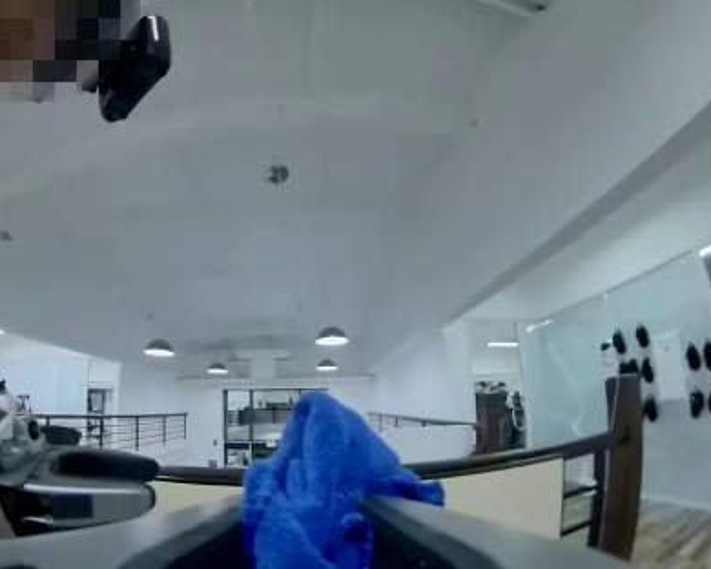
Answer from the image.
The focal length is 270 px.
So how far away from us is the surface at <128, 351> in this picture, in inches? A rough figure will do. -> 181 in.
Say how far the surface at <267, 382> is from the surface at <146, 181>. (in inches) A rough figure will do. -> 196 in.
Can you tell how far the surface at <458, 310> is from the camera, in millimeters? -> 2850 mm.
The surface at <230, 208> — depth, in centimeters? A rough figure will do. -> 295 cm.
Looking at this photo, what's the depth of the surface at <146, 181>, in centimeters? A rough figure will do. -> 237 cm.
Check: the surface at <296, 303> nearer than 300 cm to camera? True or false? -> False.
